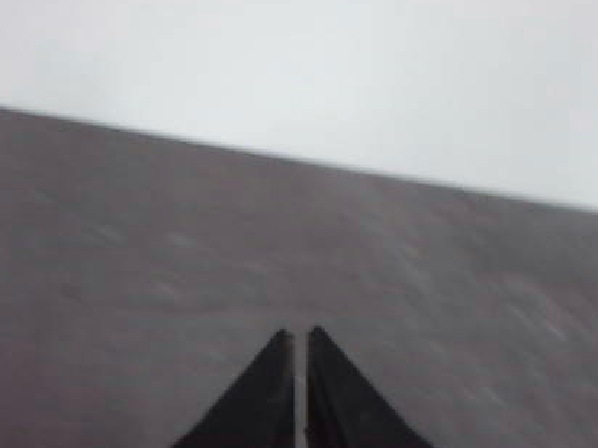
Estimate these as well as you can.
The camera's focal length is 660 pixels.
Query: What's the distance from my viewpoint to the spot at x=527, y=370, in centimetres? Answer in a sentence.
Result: In this image, the depth of the spot at x=527, y=370 is roughly 65.3 centimetres.
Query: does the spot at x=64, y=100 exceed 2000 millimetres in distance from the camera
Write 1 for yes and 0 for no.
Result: 0
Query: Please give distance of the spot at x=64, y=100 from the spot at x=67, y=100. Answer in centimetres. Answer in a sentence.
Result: In the real scene, the spot at x=64, y=100 and the spot at x=67, y=100 are separated by 0.3 centimetres, point to point.
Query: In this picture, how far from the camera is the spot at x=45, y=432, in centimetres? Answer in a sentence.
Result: The spot at x=45, y=432 lies at roughly 43.3 centimetres from the camera.
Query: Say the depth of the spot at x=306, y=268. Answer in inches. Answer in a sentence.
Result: Along the camera's viewing axis, the spot at x=306, y=268 is 26.1 inches out.
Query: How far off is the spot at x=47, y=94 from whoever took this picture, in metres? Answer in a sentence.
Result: The distance from the camera to the spot at x=47, y=94 is 0.708 metres.
